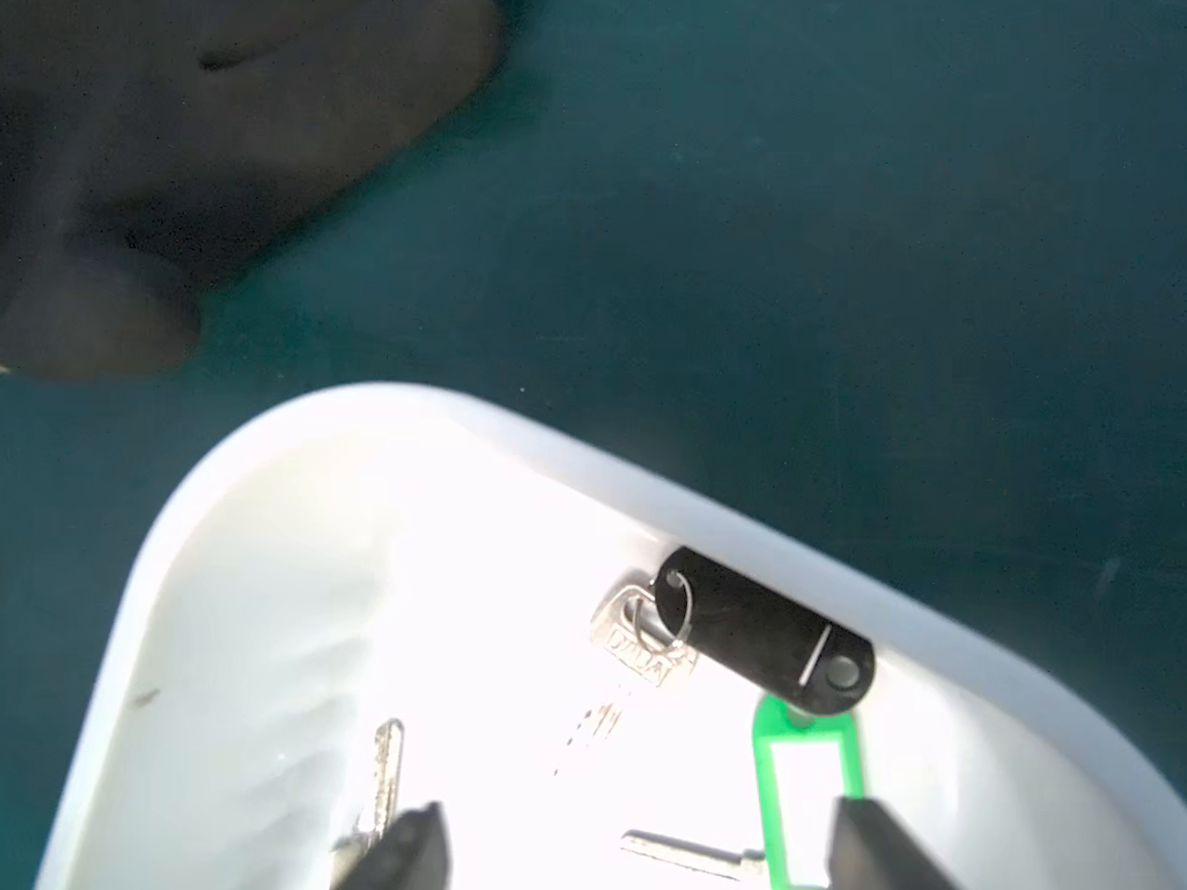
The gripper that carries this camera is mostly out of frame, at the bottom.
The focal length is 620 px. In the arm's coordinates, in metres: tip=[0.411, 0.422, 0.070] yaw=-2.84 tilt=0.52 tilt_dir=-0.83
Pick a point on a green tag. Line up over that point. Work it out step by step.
Green tag: pixel (807, 749)
Going straight down, the gripper lands at: (697, 748)
Error right in the image ~ 0.024 m
Error up in the image ~ 0.002 m
Image right, in the arm's axes = (cos(yaw), sin(yaw)) = (cos(-2.84), sin(-2.84)) = (-0.955, -0.297)
Image up, in the arm's axes = (-sin(yaw), cos(yaw)) = (0.297, -0.955)
Move = error right * image right + error up * image up = 0.024 * (-0.955, -0.297) + 0.002 * (0.297, -0.955) = (-0.022, -0.009) m
New position = tip + move = (0.411, 0.422) + (-0.022, -0.009) = (0.389, 0.413) m
Distance to move = sqrt((-0.022)**2 + (-0.009)**2) = 0.024 m
Lined up before moving (within 0.02 m)? 0.024 >= 0.02, so no
